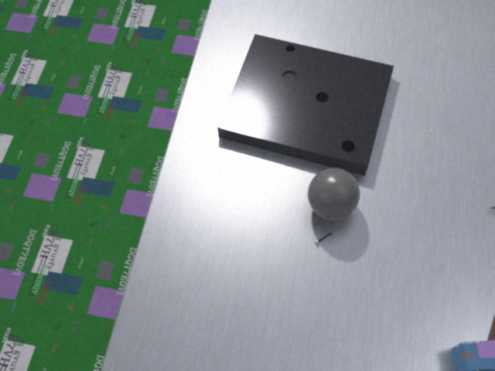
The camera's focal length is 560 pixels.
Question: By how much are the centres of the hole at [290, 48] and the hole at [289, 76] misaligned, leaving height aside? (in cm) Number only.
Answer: 4

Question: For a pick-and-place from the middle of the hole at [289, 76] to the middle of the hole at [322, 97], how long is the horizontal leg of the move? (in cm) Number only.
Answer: 5

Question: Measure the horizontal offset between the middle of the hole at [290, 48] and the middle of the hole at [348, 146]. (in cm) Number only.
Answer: 16

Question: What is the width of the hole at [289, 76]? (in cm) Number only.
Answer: 2

